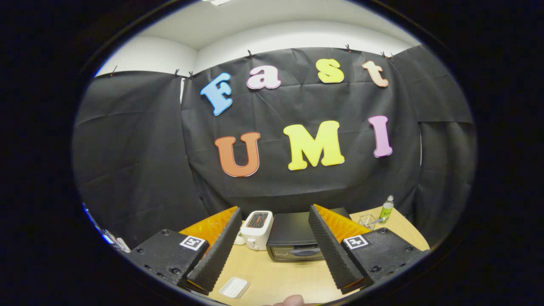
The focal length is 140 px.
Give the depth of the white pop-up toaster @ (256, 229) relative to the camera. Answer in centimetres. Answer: 49.8
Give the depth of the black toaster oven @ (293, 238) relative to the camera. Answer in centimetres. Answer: 38.9
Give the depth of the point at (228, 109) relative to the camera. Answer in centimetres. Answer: 84.6
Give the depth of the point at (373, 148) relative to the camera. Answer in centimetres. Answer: 72.4
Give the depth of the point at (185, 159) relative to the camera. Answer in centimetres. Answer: 83.6
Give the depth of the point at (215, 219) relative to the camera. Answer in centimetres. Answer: 10.8
